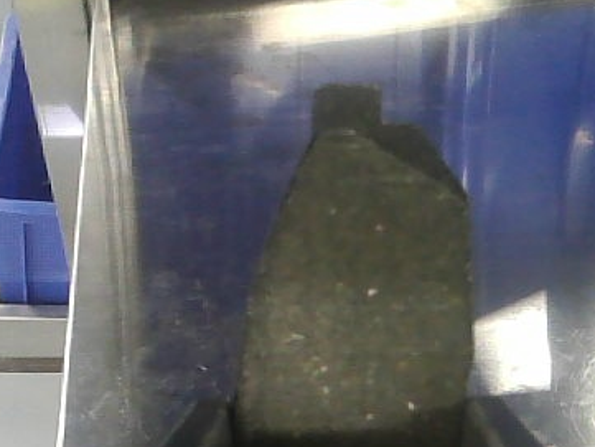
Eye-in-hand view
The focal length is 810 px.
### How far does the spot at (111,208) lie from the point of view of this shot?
About 429 mm

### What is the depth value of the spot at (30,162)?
About 1002 mm

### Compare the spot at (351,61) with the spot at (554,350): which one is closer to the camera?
The spot at (554,350)

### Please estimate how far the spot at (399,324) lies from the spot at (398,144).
About 28 mm

